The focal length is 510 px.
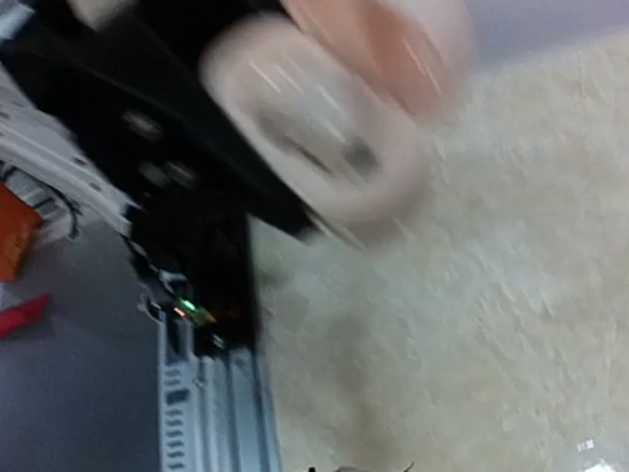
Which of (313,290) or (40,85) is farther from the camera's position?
(313,290)

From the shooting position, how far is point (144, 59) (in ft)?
0.37

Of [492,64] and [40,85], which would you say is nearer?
[40,85]

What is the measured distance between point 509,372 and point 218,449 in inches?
10.78

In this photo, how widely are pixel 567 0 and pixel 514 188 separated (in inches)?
11.55

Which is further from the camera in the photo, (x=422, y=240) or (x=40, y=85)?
(x=422, y=240)

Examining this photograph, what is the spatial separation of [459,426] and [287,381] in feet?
0.54

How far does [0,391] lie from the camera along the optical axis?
1.932ft

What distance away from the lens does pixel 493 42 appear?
1.949 feet

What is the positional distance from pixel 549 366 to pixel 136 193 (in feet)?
1.15

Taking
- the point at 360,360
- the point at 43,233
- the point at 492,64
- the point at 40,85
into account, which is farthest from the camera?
the point at 43,233

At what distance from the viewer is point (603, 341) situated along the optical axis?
1.206ft

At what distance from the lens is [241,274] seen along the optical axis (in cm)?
52.9

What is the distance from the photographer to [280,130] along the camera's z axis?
0.261 ft

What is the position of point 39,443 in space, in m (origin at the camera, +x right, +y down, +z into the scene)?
(-0.339, 0.250, 0.519)

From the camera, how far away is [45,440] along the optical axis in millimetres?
519

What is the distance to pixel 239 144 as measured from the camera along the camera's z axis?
99 mm

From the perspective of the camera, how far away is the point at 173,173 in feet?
0.49

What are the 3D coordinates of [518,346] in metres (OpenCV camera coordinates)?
(0.171, 0.094, 0.395)

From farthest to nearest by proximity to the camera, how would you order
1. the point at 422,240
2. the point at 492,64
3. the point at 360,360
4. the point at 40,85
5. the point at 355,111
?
the point at 492,64, the point at 422,240, the point at 360,360, the point at 40,85, the point at 355,111

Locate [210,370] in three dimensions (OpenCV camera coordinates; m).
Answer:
(-0.105, 0.135, 0.491)

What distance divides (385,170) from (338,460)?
38.5 cm

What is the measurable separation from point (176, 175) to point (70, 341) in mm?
537
